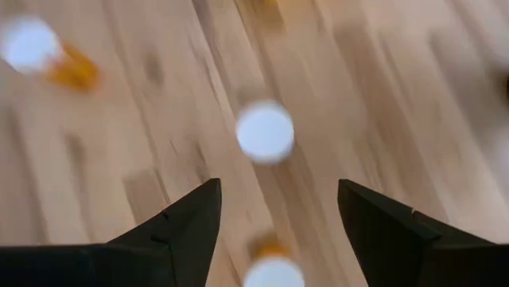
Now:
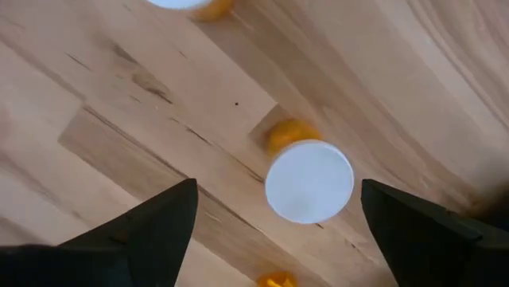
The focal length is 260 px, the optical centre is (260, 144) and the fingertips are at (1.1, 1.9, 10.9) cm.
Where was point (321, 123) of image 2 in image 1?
[295, 249]
